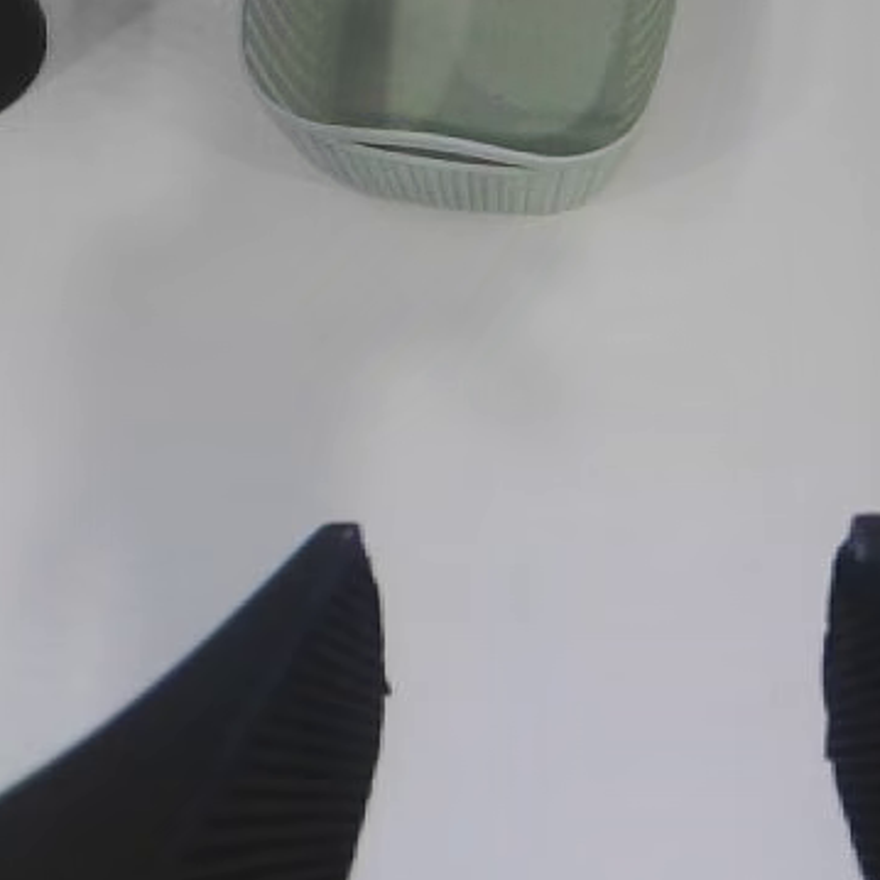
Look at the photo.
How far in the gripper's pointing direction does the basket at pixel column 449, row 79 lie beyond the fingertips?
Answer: 414 millimeters from the fingertips.
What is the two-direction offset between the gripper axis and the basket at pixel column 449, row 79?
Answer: Go 57 millimeters to the left and 55 millimeters down.
